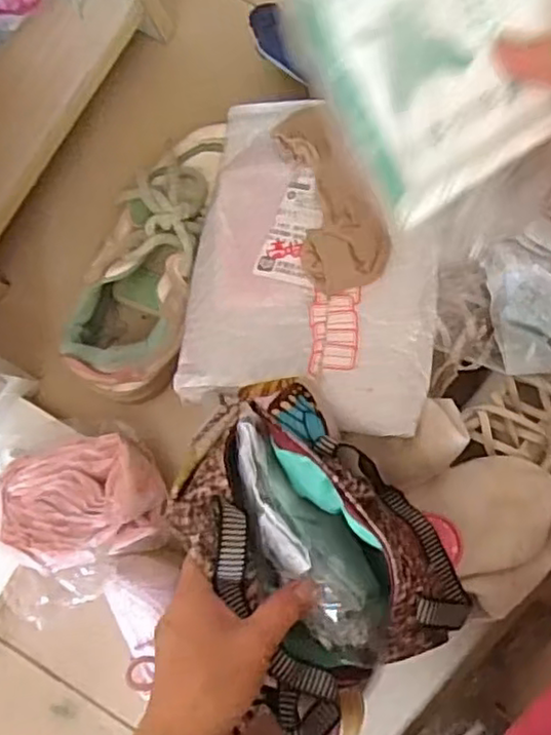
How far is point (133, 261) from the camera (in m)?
0.531
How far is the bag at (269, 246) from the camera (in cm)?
50.7
